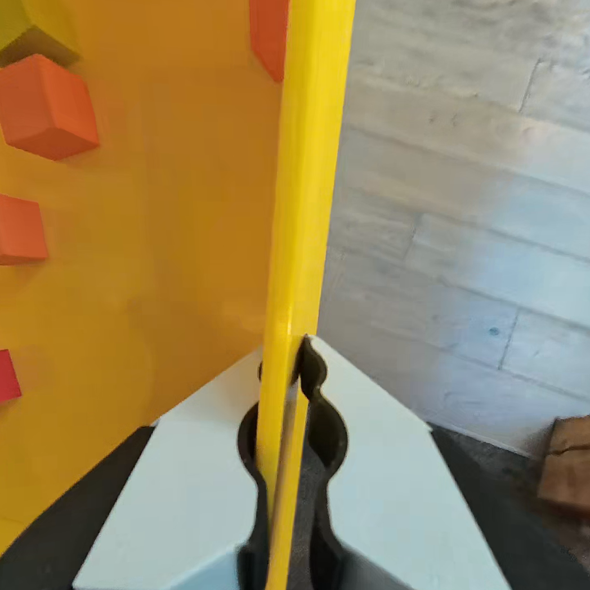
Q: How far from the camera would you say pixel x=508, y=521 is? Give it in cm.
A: ~6.9cm
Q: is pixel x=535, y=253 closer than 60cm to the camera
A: no
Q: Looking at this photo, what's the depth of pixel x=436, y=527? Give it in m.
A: ~0.067m
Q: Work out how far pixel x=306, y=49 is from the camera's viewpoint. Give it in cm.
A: ~9.8cm
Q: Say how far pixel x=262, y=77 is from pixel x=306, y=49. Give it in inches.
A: ~4.0in
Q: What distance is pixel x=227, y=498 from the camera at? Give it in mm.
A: ~73mm
